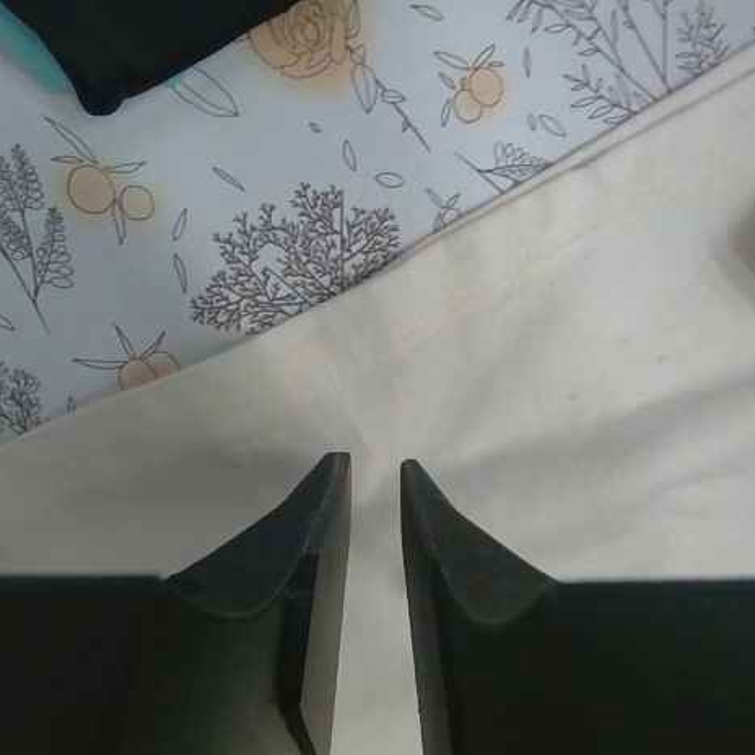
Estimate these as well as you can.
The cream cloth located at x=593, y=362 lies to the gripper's right.
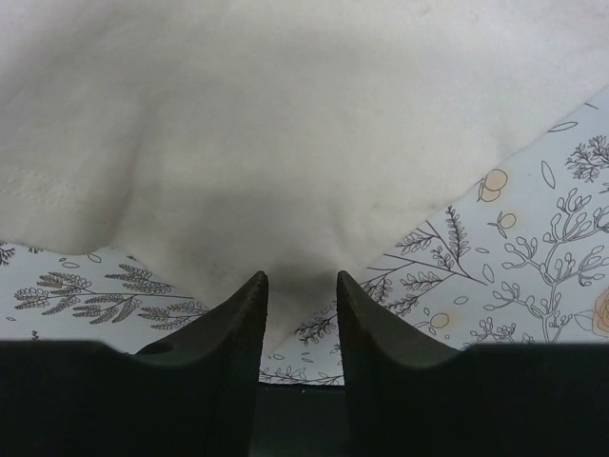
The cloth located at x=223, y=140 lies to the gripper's left.
